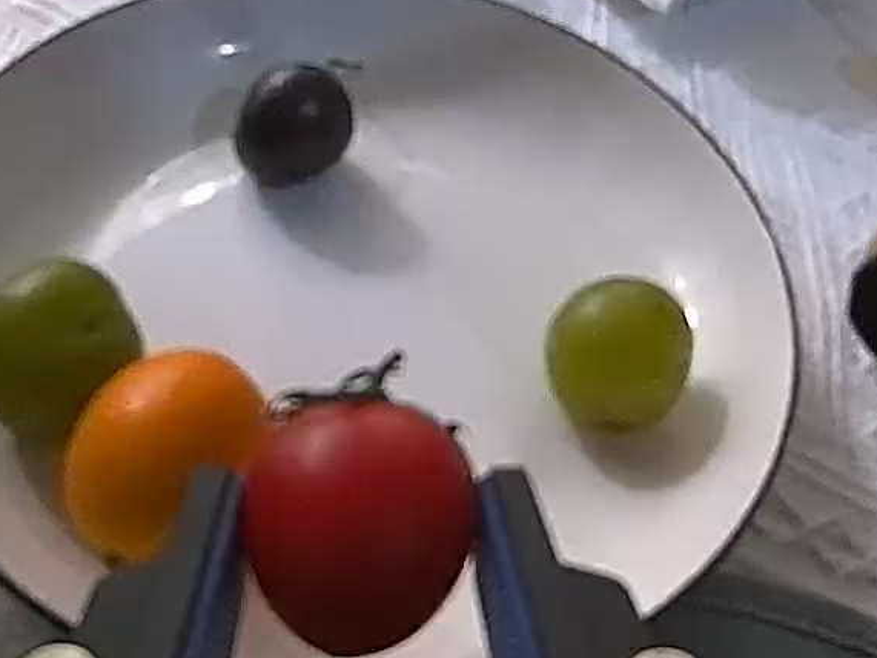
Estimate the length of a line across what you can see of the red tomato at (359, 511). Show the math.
Real size ≈ 3.2 cm
Endpoints: (359, 397), (359, 654)
Apparent size = 654 − 397 = 257 px
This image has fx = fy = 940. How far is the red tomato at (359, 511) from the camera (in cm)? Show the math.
Depth = focal length × real size / apparent size = 940 × 3.2 / 257 = 11.7 cm
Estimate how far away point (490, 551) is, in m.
0.105
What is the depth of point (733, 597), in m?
0.163
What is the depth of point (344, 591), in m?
0.105
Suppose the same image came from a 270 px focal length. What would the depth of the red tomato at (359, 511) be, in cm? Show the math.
Depth = focal length × real size / apparent size = 270 × 3.2 / 257 = 3.4 cm
